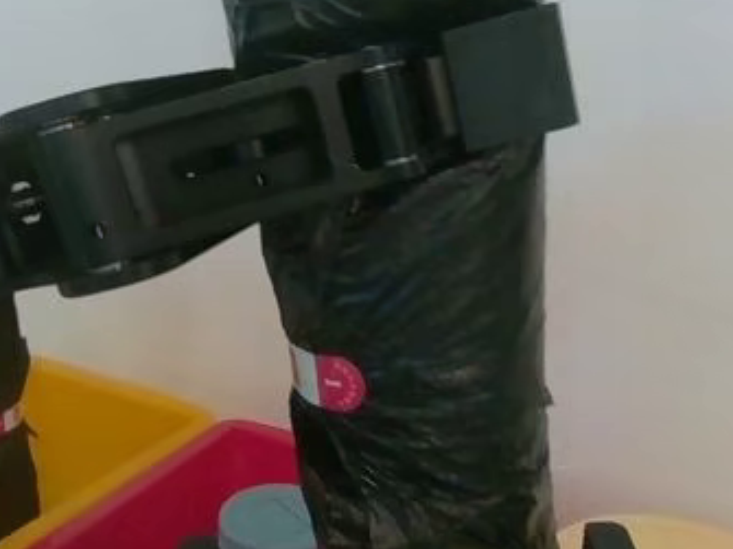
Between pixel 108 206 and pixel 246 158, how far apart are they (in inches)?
0.81

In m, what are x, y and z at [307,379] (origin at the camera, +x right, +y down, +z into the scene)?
(-0.011, 0.019, 0.154)

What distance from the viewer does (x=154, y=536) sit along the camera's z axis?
0.388 metres

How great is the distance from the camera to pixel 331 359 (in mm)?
149

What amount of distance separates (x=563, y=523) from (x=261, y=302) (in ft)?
0.675

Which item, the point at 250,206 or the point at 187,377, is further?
the point at 187,377

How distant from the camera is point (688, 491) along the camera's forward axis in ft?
1.350

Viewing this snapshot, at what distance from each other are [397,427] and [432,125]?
0.052 meters

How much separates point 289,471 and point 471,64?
0.332 meters

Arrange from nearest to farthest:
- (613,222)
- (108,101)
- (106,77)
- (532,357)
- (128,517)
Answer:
(108,101), (532,357), (128,517), (613,222), (106,77)

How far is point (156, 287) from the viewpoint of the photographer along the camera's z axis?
1.728 feet

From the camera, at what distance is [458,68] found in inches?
5.18

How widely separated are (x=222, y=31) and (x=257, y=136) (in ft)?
1.198

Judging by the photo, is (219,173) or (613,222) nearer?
(219,173)

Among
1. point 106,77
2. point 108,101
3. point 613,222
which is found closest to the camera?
point 108,101

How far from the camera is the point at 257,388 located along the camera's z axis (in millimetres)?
510

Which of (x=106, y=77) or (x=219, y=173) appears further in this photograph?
(x=106, y=77)

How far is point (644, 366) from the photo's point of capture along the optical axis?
40.9 centimetres

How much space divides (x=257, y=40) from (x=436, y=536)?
3.57 inches

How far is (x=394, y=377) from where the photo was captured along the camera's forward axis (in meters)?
0.147

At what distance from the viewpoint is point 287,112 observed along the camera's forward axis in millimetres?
125

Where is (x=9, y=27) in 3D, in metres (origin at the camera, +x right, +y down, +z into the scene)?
(-0.214, -0.148, 0.531)

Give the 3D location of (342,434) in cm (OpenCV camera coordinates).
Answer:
(-0.4, 2.9, 15.3)
